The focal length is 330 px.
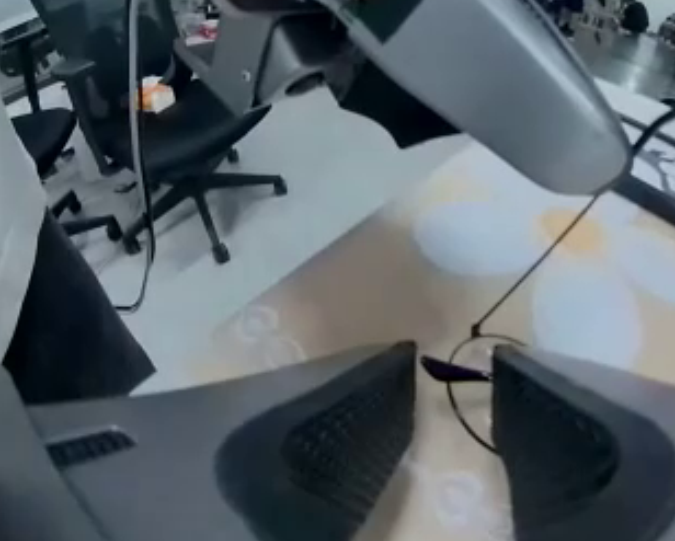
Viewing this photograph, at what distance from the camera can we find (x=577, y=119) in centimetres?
6.8

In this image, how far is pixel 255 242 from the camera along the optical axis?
4.074 feet

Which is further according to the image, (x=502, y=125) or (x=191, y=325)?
(x=191, y=325)

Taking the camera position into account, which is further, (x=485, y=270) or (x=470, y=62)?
(x=485, y=270)

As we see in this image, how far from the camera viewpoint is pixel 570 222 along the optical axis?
16.9 centimetres

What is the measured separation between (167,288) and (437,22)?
4.151 feet

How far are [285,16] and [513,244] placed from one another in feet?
0.53

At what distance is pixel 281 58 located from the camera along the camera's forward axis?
12.0 centimetres

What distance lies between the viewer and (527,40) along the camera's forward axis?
2.46 inches

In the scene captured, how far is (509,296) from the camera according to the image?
0.483 ft

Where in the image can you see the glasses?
[465, 373]

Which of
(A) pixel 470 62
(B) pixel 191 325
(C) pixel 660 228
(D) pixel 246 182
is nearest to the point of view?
(A) pixel 470 62

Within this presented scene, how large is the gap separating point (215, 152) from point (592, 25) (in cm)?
397.1

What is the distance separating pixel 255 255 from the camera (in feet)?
3.98

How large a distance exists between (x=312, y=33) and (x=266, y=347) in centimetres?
13.1

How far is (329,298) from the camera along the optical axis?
0.16 metres

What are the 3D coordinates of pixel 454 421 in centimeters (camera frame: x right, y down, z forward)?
(4.0, 5.9, 12.0)

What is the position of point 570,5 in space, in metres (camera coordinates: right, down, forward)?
(2.228, -2.693, 2.052)
